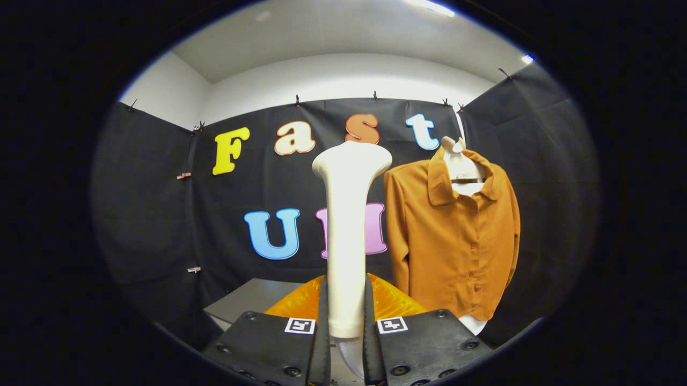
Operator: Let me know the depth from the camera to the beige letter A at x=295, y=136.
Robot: Estimated at 896 mm.
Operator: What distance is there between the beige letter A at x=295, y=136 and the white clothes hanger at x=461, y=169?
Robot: I get 843 mm.
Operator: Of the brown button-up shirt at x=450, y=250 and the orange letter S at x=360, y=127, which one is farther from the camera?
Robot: Probably the orange letter S.
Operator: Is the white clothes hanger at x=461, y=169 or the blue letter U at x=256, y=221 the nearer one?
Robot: It looks like the white clothes hanger is nearer.
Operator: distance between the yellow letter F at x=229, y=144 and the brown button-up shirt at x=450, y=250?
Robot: roughly 1179 mm
